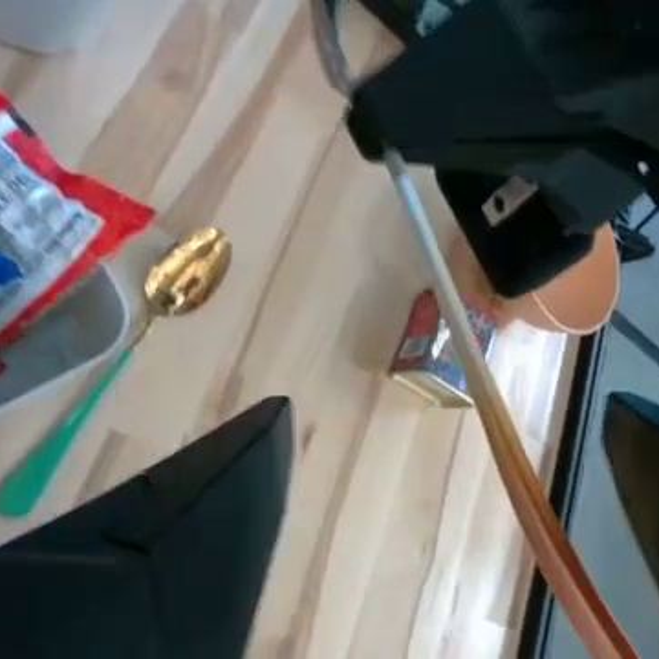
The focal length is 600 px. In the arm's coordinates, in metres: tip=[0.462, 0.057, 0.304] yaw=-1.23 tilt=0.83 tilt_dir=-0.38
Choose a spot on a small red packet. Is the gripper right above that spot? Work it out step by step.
Small red packet: at (436, 354)
Spot straight below the gripper: (116, 452)
Offset right in the image ≈ 0.214 m
Offset up in the image ≈ 0.078 m
Image right, in the arm's axes = (cos(yaw), sin(yaw)) = (cos(-1.23), sin(-1.23)) = (0.334, -0.942)
Image up, in the arm's axes = (-sin(yaw), cos(yaw)) = (0.942, 0.334)
Move = offset right × image right + offset up × image up = 0.214 × (0.334, -0.942) + 0.078 × (0.942, 0.334) = (0.145, -0.176) m
Target = tip + move = (0.462, 0.057) + (0.145, -0.176) = (0.607, -0.119) m
Length of the move = √(0.145² + (-0.176)²) = 0.228 m
Lined up (within 0.02 m)? 0.228 ≥ 0.02, so no
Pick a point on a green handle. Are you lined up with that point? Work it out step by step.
Green handle: at (68, 442)
Spot straight below the gripper: (116, 452)
Offset right in the image ≈ -0.026 m
Offset up in the image ≈ 0.006 m
Image right, in the arm's axes = (cos(yaw), sin(yaw)) = (cos(-1.23), sin(-1.23)) = (0.334, -0.942)
Image up, in the arm's axes = (-sin(yaw), cos(yaw)) = (0.942, 0.334)
Move = offset right × image right + offset up × image up = -0.026 × (0.334, -0.942) + 0.006 × (0.942, 0.334) = (-0.003, 0.026) m
Target = tip + move = (0.462, 0.057) + (-0.003, 0.026) = (0.459, 0.083) m
Length of the move = √((-0.003)² + 0.026²) = 0.026 m
Lined up (within 0.02 m)? 0.026 ≥ 0.02, so no
